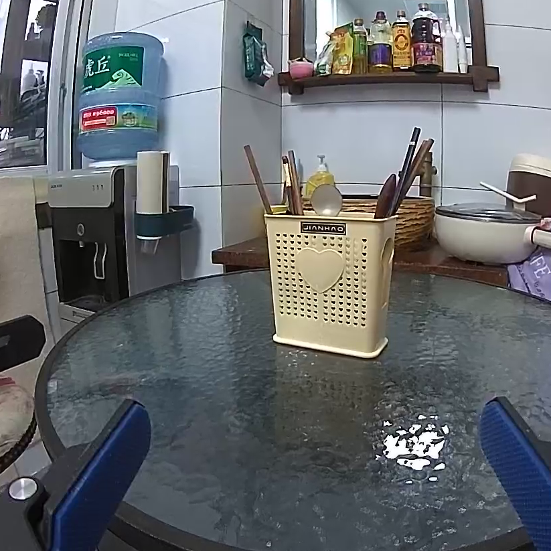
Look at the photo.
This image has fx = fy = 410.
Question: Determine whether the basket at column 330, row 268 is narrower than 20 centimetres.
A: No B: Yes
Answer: B

